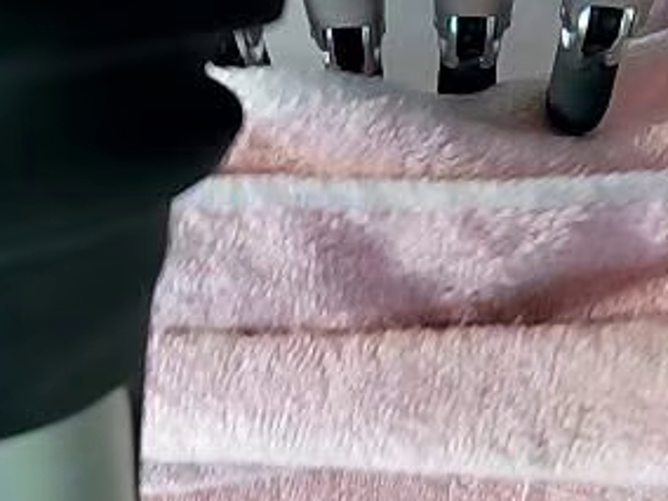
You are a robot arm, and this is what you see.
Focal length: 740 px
The photo places point (107, 361) at a depth of 7.8 centimetres.
Seen from the camera, point (203, 269) lies at a depth of 13.1 centimetres.
From the viewpoint of this photo, point (229, 36) is 6.9 centimetres away.
Out of point (398, 358) and point (137, 269), the one further from the camera is point (398, 358).
The distance from the camera to point (311, 401) comes out to 13.1 centimetres.
The depth of point (90, 438) is 8.2 centimetres.
